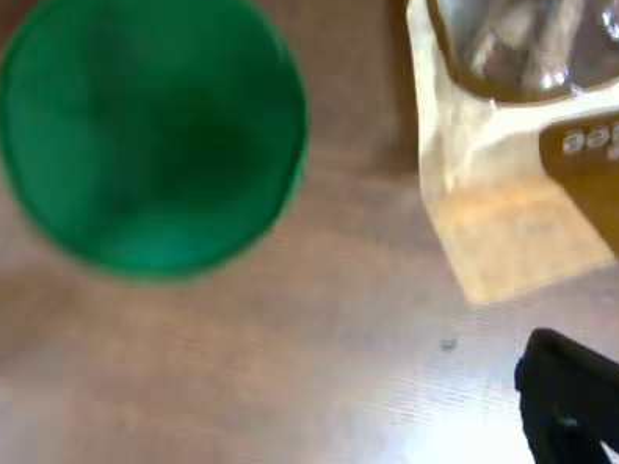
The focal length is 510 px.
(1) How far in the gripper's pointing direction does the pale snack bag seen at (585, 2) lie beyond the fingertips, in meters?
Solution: About 0.098 m.
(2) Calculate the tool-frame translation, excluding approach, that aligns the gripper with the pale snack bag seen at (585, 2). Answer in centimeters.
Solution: Go 10.2 cm to the right and 5.3 cm up.
